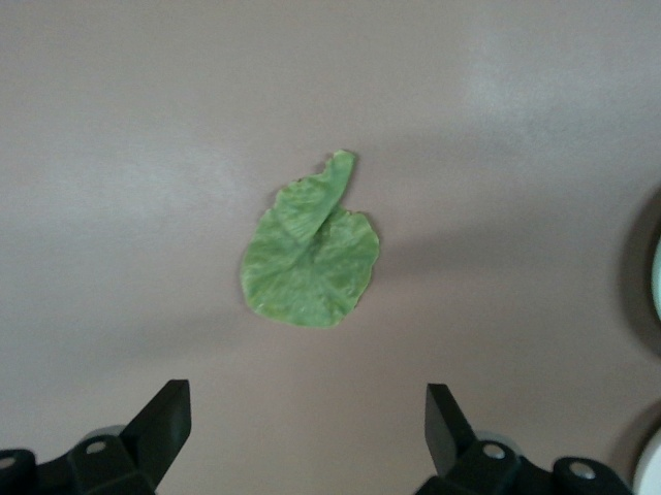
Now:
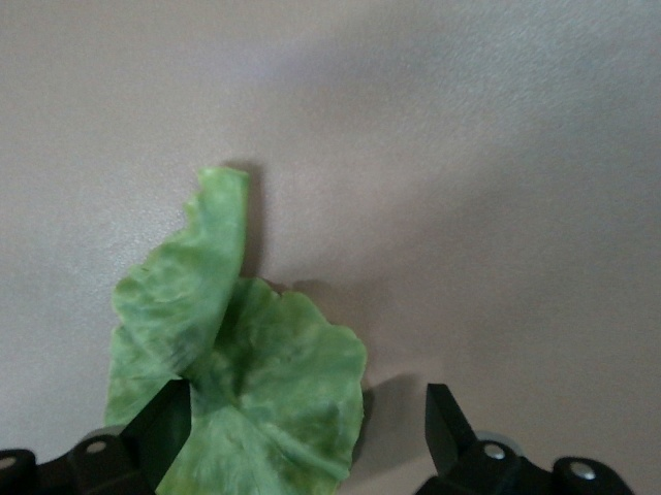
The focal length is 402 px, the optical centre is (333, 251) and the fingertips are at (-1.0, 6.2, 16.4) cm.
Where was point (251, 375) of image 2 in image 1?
[324, 248]
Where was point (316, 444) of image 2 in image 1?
[342, 291]
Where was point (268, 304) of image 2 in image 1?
[343, 217]
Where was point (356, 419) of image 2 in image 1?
[365, 282]
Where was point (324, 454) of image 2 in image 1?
[344, 296]
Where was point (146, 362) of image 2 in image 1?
[276, 229]
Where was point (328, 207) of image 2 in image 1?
[382, 184]
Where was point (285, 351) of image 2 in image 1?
[344, 240]
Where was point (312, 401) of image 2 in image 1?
[347, 269]
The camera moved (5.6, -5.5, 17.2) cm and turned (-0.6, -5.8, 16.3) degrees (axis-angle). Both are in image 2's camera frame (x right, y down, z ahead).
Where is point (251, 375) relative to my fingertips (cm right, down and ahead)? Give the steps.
Same point in image 1: (324, 248)
Lens distortion: small
Without the rotation = (324, 248) rotated by (0.6, 5.8, -16.3) degrees = (363, 241)
Disparity in y = 241 − 375 = -134 px
Pixels from centre = 241 − 251 = -10 px
Depth = (focal length × move down − pixels from centre × move ahead) ÷ disparity = (402 × (-5.5) − (-10) × 17.2) ÷ (-134) = (-2211 − (-172)) ÷ (-134) = -2039 ÷ (-134) = 15.2 cm
Right of the camera = (x − centre x) × depth ÷ focal length = (251 − 333) × 15.2 ÷ 402 = -3.1 cm
Down from the camera = (y − centre y) × depth ÷ focal length = (375 − 251) × 15.2 ÷ 402 = 4.7 cm
Offset = (right, down, depth) − fingertips = (-3.1, 4.7, 15.2) − (-1.0, 6.2, 16.4) = (-2.1, -1.5, -1.2) cm
If I closed now, would that point be between the fingertips? maybe
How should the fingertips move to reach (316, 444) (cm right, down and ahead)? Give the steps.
Same point in image 1: (342, 291)
Lens distortion: small
Without the rotation = (342, 291) rotated by (0.6, 5.8, -16.3) degrees = (393, 277)
Disparity in y = 277 − 444 = -167 px
Pixels from centre = 277 − 251 = 26 px
Depth = (focal length × move down − pixels from centre × move ahead) ÷ disparity = (402 × (-5.5) − 26 × 17.2) ÷ (-167) = (-2211 − 447.2) ÷ (-167) = -2658.2 ÷ (-167) = 15.9 cm
Right of the camera = (x − centre x) × depth ÷ focal length = (316 − 333) × 15.9 ÷ 402 = -0.7 cm
Down from the camera = (y − centre y) × depth ÷ focal length = (444 − 251) × 15.9 ÷ 402 = 7.6 cm
Offset = (right, down, depth) − fingertips = (-0.7, 7.6, 15.9) − (-1.0, 6.2, 16.4) = (0.3, 1.4, -0.5) cm
If I closed now, would that point be between the fingertips? maybe
